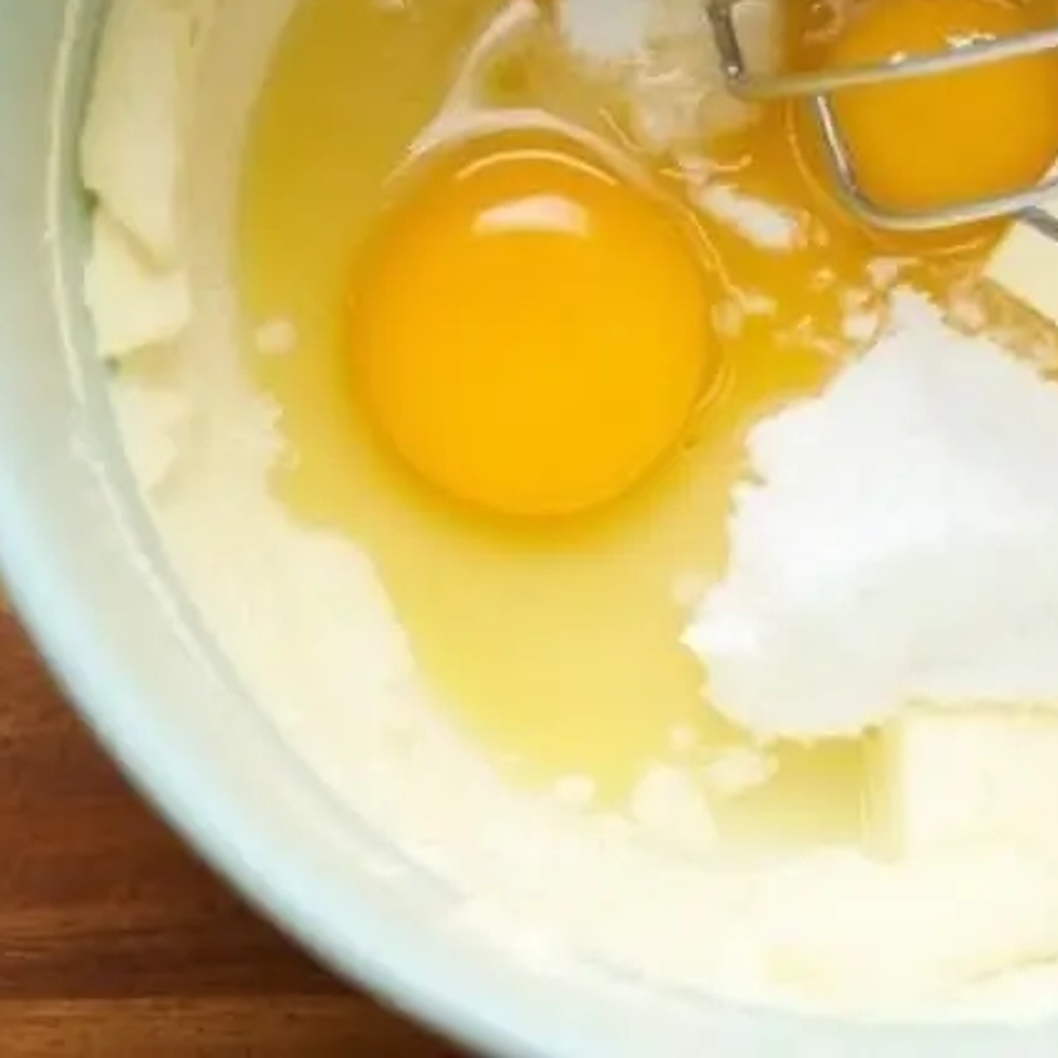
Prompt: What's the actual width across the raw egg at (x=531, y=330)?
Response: 4.3 centimeters

